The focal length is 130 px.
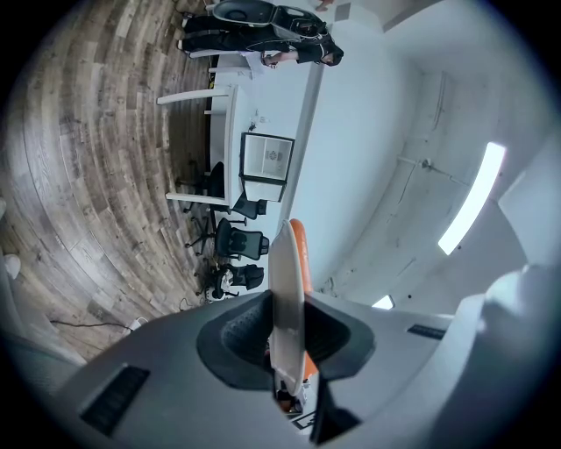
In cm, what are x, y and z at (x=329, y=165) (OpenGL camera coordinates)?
(67.8, 84.9, -174.5)

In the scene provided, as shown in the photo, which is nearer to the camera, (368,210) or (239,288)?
(368,210)

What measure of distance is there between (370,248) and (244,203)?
7.977 ft

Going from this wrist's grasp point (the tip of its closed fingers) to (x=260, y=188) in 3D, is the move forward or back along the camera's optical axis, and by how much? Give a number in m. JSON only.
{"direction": "forward", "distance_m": 1.243}

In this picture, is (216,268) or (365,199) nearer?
(365,199)

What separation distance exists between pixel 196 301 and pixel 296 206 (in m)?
2.381

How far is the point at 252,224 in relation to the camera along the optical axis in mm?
2369

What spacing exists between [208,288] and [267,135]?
2.647 m

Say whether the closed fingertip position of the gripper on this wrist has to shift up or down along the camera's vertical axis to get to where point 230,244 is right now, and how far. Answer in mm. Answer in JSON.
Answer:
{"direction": "down", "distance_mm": 276}

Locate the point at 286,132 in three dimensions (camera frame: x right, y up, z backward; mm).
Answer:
(60, 1259, -1604)

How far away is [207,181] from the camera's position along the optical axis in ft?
4.972

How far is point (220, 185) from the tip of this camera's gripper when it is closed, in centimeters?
151.7

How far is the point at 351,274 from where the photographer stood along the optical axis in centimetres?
269.9

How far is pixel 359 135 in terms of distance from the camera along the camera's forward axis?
1482mm

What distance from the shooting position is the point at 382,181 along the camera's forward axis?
1867mm

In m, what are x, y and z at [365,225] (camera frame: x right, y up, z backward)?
(1.679, -0.027, -2.385)

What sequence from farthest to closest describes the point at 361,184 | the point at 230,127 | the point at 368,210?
the point at 368,210 → the point at 361,184 → the point at 230,127

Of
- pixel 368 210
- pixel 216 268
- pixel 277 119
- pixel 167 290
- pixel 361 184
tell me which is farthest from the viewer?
pixel 216 268

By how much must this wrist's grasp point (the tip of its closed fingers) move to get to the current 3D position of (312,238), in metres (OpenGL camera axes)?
(0.589, -0.212, -2.417)

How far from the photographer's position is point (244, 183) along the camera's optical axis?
126.7 cm

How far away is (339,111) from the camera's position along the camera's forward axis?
4.335 ft

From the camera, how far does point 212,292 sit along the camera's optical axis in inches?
84.39

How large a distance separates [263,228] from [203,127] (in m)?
1.895

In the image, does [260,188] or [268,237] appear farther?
[268,237]

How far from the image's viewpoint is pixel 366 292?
220.6cm

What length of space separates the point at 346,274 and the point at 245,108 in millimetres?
3451

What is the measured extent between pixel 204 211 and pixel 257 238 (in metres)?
1.010
